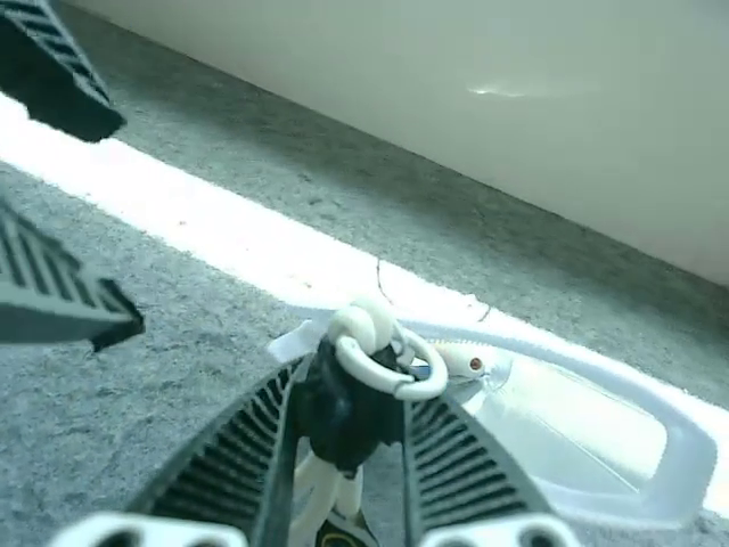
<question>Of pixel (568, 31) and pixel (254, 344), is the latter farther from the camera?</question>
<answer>No.</answer>
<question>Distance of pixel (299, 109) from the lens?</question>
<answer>52.1 cm.</answer>
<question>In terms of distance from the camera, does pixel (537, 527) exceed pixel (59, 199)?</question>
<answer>No.</answer>
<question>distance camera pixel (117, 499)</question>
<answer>23.3 cm.</answer>
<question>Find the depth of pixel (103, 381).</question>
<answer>27.0 cm.</answer>
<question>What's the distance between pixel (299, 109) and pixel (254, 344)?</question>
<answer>29.6 cm.</answer>
